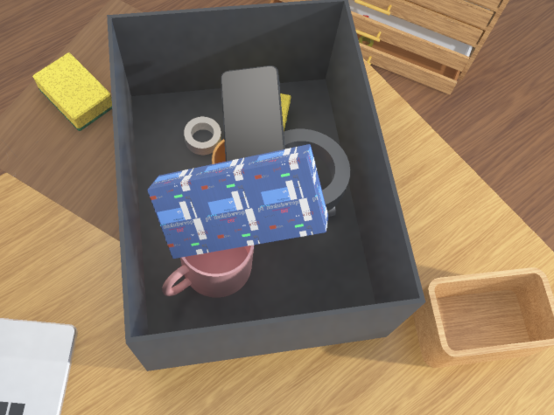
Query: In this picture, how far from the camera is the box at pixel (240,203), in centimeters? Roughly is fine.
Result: I'd say 64 cm.
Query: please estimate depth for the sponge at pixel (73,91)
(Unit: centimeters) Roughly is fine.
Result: Roughly 85 cm from the viewpoint.
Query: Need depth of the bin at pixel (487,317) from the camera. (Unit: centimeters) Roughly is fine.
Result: 80 cm or so.
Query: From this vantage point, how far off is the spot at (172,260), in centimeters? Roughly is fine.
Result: Maybe 80 cm.
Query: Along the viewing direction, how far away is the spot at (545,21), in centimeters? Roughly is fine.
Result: Roughly 218 cm from the viewpoint.
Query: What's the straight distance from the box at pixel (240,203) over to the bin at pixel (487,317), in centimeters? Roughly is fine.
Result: I get 38 cm.
